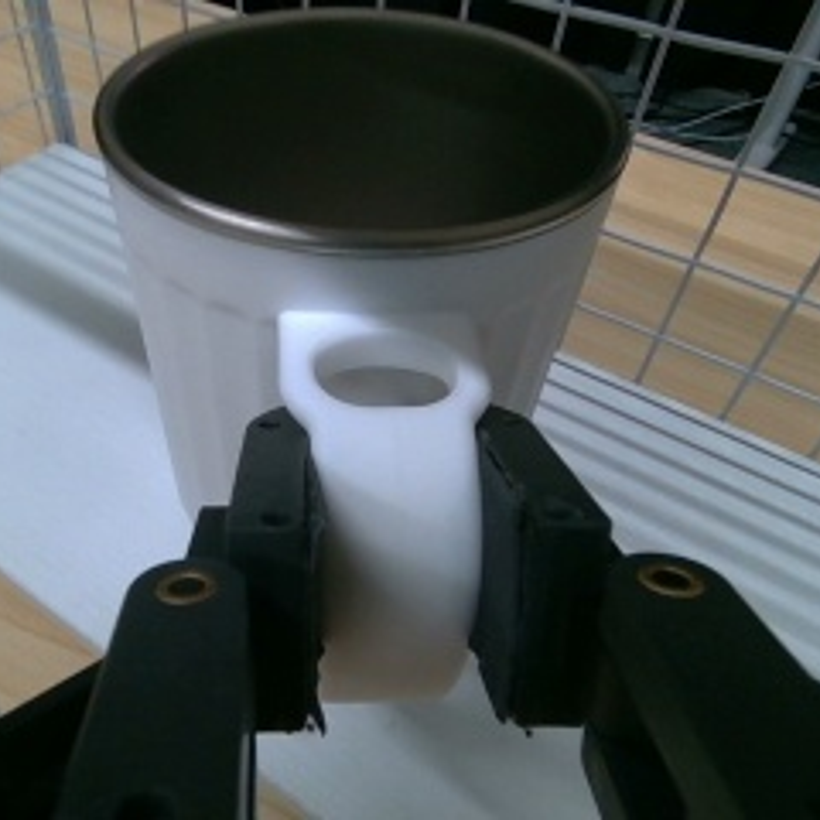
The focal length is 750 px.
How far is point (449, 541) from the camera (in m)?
0.079
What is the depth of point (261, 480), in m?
0.076
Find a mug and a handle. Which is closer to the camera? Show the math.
Mug: at (363, 158), depth ≈ 17.2 cm
Handle: at (384, 377), depth ≈ 9.5 cm
Compare the depths: 9.5 < 17.2
Closer to the camera: handle
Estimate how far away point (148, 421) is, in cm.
21.1
